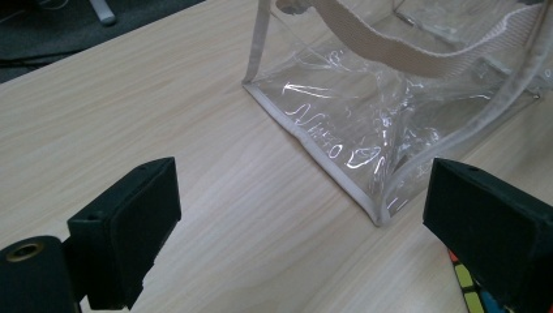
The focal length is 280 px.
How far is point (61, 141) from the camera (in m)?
0.28
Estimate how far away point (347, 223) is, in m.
0.23
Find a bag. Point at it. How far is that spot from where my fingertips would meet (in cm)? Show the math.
Where the fingertips would meet: pixel (300, 175), depth: about 11.4 cm
Bag: pixel (389, 78), depth: about 31.6 cm
Ahead = object depth - fingertip depth = 31.6 - 11.4 = 20.2 cm
Right of the fingertips: about 11.7 cm
Down from the fingertips: about -9.5 cm
Distance = sqrt(ahead^2 + right^2 + down^2) = sqrt(20.2^2 + 11.7^2 + (-9.5)^2) = 25.2 cm
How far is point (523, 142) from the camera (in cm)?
27.3
